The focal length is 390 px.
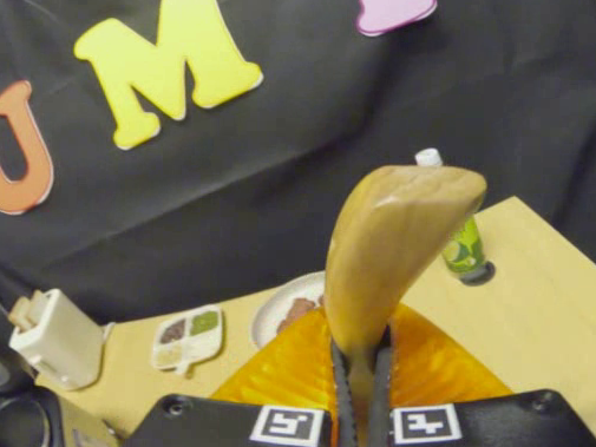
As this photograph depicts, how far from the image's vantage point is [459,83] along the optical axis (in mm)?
623

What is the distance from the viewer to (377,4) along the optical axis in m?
0.56

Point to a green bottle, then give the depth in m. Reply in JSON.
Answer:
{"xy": [466, 249], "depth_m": 0.456}

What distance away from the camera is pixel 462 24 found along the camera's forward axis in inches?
22.33

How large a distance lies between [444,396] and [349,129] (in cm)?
65.0

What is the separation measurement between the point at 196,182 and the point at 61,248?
0.43 metres

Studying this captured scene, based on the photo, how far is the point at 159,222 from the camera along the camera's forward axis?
77.9 centimetres

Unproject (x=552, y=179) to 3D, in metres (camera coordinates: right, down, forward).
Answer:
(0.562, -0.087, 0.697)

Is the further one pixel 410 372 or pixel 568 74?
pixel 568 74

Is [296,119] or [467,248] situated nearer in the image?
[467,248]

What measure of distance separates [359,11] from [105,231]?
753 mm

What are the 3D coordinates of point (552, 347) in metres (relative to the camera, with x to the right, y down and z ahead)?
(0.268, 0.174, 0.330)

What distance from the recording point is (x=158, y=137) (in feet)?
2.33

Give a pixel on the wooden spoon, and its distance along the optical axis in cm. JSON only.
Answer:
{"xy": [390, 241], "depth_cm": 9.1}

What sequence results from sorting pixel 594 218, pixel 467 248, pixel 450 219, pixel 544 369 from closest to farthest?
pixel 450 219 → pixel 544 369 → pixel 467 248 → pixel 594 218

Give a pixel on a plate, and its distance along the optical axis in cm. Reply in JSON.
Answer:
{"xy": [264, 324], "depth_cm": 59.8}

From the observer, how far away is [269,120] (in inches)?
26.91

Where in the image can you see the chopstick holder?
(59, 337)

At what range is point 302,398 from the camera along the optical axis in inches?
3.55

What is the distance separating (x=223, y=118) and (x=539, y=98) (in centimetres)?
64.6

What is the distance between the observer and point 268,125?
68.8 cm
